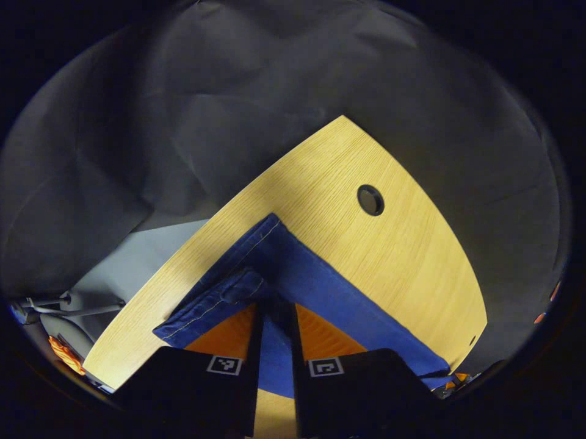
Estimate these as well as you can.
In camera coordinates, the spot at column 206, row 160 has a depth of 0.610 meters.
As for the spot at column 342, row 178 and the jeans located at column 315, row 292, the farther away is the spot at column 342, row 178.
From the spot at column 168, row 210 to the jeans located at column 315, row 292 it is 0.912 meters.
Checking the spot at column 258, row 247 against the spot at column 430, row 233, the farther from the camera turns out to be the spot at column 430, row 233.
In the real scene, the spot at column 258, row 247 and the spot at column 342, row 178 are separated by 0.198 meters, point to point.
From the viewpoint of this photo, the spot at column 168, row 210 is 0.846 meters away.
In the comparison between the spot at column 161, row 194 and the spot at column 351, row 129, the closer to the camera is the spot at column 351, row 129.
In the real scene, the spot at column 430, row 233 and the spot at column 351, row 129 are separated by 0.327 meters, point to point.
